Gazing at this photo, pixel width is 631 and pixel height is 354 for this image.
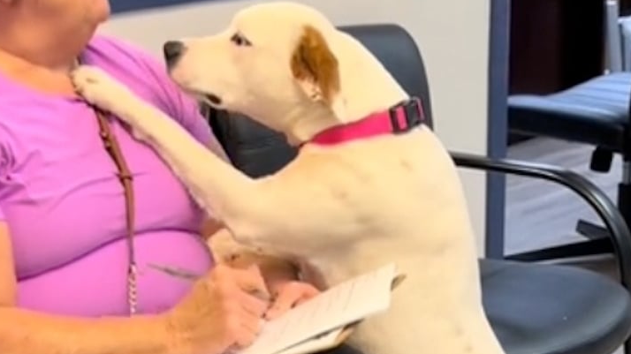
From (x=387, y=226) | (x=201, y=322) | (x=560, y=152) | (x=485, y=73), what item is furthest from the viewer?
(x=560, y=152)

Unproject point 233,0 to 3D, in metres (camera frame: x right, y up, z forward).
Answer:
(-0.14, 0.30, 2.17)

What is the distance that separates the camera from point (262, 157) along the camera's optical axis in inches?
79.9

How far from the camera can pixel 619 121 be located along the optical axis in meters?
3.35

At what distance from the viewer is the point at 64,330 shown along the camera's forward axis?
1.32 m

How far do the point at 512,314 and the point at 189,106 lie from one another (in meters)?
0.60

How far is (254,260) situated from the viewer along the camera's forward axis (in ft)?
5.47

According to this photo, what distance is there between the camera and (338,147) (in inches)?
63.1

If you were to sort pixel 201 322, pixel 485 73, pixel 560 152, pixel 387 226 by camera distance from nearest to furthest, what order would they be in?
pixel 201 322, pixel 387 226, pixel 485 73, pixel 560 152

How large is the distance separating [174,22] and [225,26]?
12 cm

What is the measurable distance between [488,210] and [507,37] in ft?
1.19

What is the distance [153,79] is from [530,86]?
319cm

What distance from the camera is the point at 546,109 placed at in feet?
11.3

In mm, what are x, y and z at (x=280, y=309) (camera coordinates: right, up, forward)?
(-40, -153, 1485)

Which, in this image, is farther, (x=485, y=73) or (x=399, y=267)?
(x=485, y=73)

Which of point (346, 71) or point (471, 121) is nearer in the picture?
point (346, 71)

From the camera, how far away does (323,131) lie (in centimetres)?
161

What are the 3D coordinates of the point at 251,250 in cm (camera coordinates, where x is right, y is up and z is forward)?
(-8, -10, 167)

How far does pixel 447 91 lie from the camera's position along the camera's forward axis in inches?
101

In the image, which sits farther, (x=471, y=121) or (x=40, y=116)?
(x=471, y=121)

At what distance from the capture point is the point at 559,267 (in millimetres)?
2166

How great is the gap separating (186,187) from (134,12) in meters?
0.54

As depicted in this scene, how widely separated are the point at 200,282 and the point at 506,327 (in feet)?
2.18
